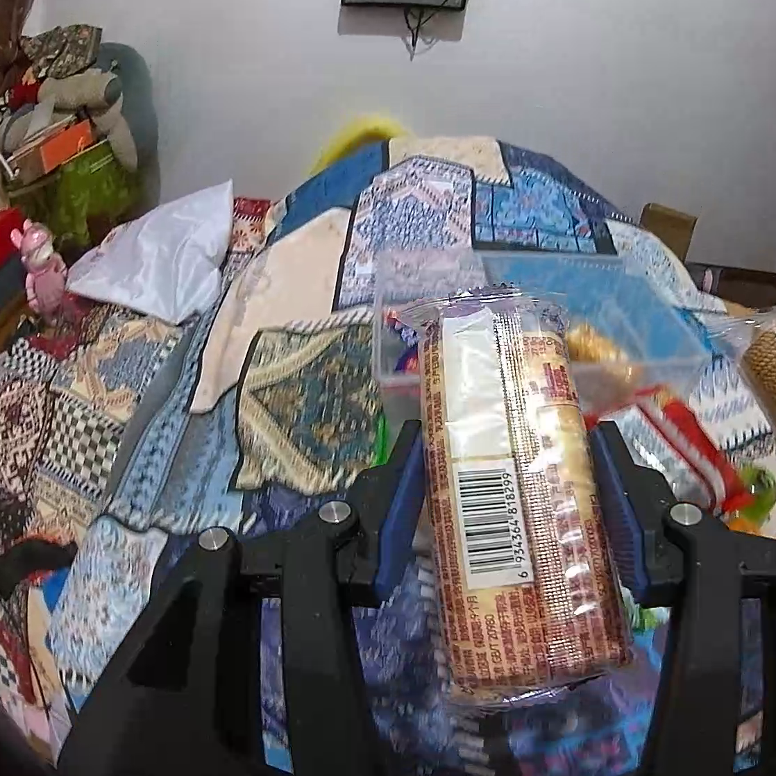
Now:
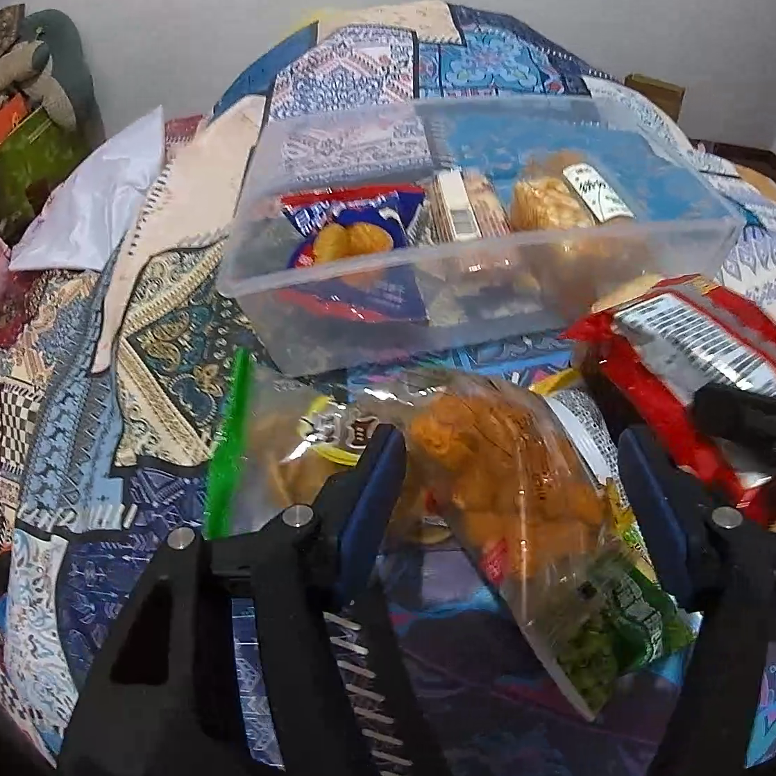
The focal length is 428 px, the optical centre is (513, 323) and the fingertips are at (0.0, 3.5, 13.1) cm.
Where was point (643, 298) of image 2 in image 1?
[620, 407]
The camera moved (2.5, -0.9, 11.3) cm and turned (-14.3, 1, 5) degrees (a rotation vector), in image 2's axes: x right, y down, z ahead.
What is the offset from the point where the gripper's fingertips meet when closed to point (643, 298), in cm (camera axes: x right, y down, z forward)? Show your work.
In image 1: (620, 407)
Lens distortion: too large to triangulate
Depth ≈ 16.3 cm
Right of the camera ≈ 5.1 cm
Down from the camera ≈ -1.0 cm
Offset = (right, down, depth) - fingertips = (5.1, -1.0, 16.3) - (0.0, 3.5, 13.1) = (5.1, -4.5, 3.2) cm
Would the fingertips close on that exact spot? no
